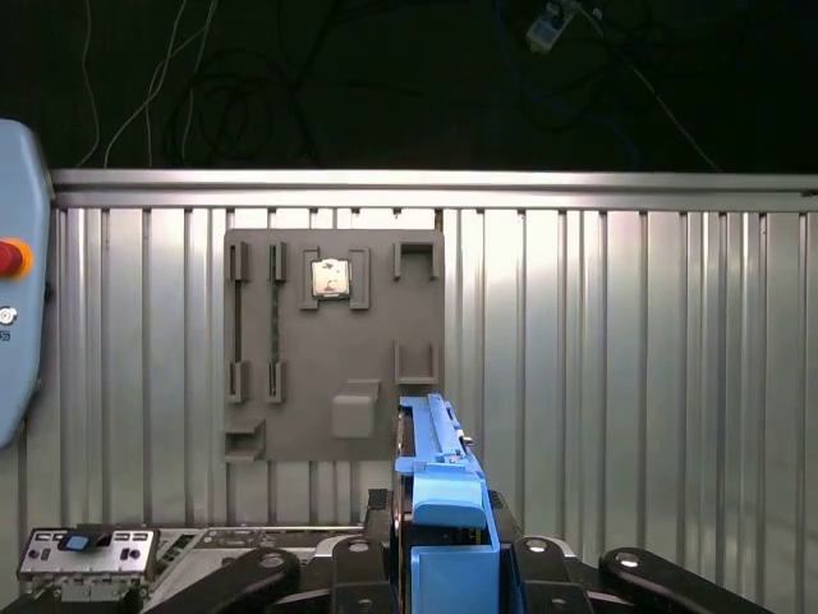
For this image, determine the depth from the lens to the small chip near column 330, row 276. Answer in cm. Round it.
46 cm
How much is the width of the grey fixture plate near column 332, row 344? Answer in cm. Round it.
20 cm
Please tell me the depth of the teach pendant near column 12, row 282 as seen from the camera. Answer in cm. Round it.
44 cm
